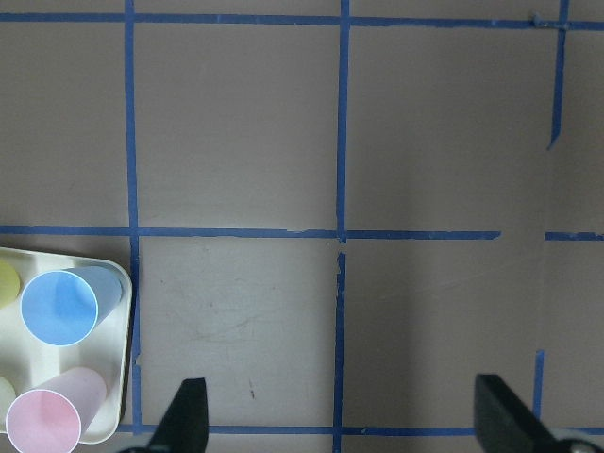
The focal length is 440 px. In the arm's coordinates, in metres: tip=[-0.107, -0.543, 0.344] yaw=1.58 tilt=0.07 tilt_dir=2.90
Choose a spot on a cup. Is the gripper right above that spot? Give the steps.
Cup: at (66, 302)
Where the gripper would land: (312, 264)
Offset right in the image: about -0.272 m
Offset up in the image: about -0.031 m
Image right, in the arm's axes = (cos(yaw), sin(yaw)) = (cos(1.58), sin(1.58)) = (-0.009, 1.000)
Image up, in the arm's axes = (-sin(yaw), cos(yaw)) = (-1.000, -0.009)
Move = offset right * image right + offset up * image up = -0.272 * (-0.009, 1.000) + (-0.031) * (-1.000, -0.009) = (0.033, -0.272) m
Target = tip + move = (-0.107, -0.543) + (0.033, -0.272) = (-0.074, -0.815) m
Distance to move = sqrt(0.033^2 + (-0.272)^2) = 0.274 m
Lined up (within 0.02 m)? 0.274 >= 0.02, so no
